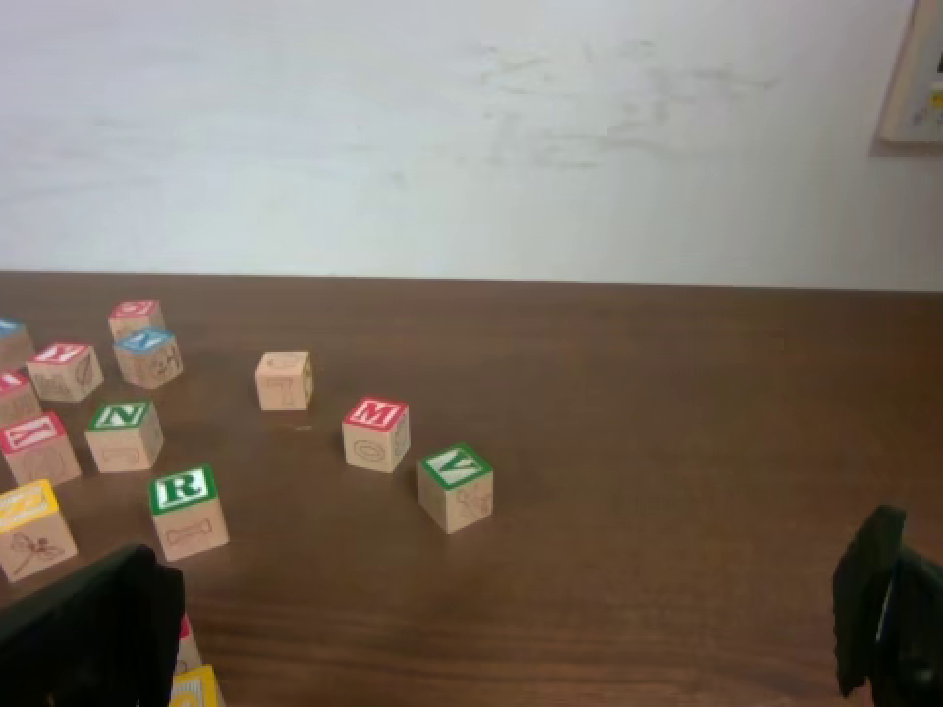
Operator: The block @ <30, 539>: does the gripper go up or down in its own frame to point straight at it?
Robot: down
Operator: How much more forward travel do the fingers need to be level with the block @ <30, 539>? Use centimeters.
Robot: 16.5 cm
